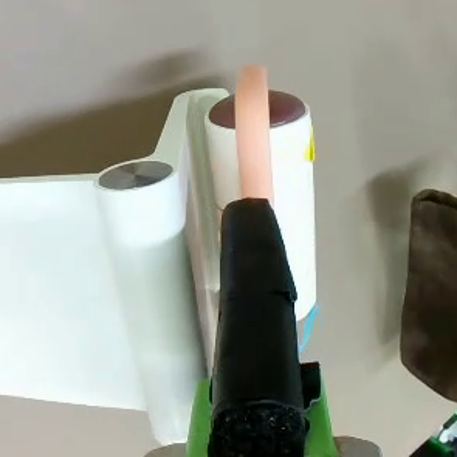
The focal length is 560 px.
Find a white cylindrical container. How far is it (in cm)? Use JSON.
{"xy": [143, 202], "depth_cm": 15.8}
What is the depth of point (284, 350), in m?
0.116
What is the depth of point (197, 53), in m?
0.253
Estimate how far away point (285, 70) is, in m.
0.286
